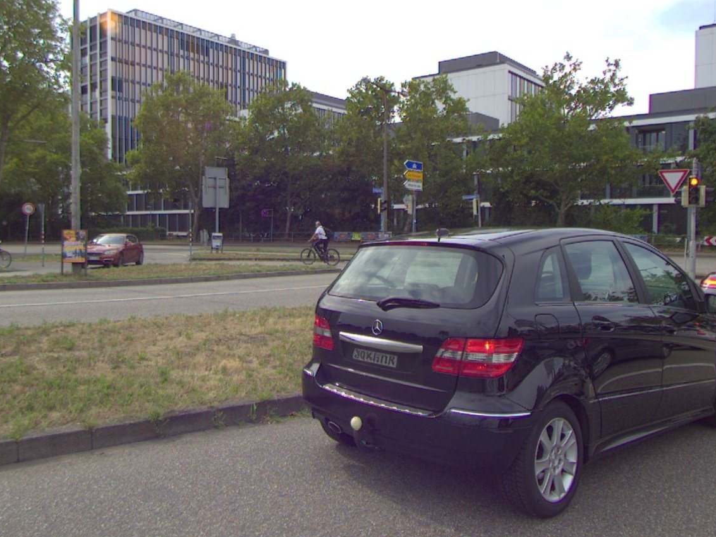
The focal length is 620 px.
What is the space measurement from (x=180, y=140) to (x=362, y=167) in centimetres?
2053

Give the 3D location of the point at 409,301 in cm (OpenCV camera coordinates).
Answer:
(29, 18, 364)

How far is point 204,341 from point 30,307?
4.36 metres

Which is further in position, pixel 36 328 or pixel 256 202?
pixel 256 202

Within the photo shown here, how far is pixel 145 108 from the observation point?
198ft

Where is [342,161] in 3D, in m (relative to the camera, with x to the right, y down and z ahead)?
(-1.32, -8.17, 49.13)

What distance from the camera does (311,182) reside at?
60.9 metres

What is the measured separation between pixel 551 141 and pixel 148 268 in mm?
33369

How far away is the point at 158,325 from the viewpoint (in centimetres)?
731

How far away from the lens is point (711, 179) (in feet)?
133

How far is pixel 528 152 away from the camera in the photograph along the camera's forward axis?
156 feet

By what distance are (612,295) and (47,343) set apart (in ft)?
17.2

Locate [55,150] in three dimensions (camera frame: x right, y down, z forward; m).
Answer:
(-35.13, -13.07, 68.47)

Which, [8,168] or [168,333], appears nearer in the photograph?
[168,333]

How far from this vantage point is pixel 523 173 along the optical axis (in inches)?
1848

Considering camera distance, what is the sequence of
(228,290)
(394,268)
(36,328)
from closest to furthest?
(394,268) < (36,328) < (228,290)

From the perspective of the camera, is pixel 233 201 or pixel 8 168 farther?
pixel 8 168

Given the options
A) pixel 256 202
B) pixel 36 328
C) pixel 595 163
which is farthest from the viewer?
pixel 256 202

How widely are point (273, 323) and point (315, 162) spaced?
45.6 m

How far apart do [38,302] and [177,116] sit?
54.1 meters

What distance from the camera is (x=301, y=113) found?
52.3m

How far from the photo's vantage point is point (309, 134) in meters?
54.9

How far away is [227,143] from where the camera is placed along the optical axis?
55.7 metres
